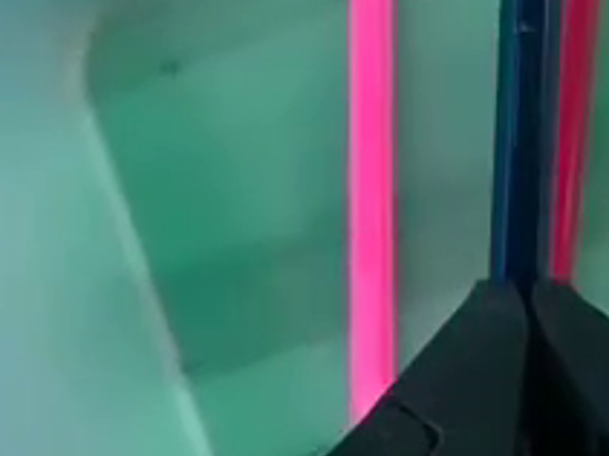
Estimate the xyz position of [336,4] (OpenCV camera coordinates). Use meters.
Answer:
(0.006, -0.043, 0.177)

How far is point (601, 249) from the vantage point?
0.166 meters

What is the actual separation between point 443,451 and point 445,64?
0.116 m

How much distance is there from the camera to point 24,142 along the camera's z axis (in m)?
0.189

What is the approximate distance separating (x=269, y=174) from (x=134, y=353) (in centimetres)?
4.3

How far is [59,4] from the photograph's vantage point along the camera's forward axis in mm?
187

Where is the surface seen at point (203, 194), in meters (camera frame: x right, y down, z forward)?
(-0.019, -0.007, 0.184)

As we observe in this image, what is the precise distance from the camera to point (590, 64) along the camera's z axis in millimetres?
164

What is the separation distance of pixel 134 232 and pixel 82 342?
0.023m

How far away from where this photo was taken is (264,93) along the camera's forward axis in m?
0.181

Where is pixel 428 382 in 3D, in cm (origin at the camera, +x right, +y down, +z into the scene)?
(1.0, 1.3, 7.8)

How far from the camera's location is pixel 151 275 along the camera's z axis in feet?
0.615

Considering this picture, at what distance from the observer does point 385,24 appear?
17.3cm

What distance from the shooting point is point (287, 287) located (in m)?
0.181

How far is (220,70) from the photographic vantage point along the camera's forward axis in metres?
0.183

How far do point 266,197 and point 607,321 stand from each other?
0.330ft
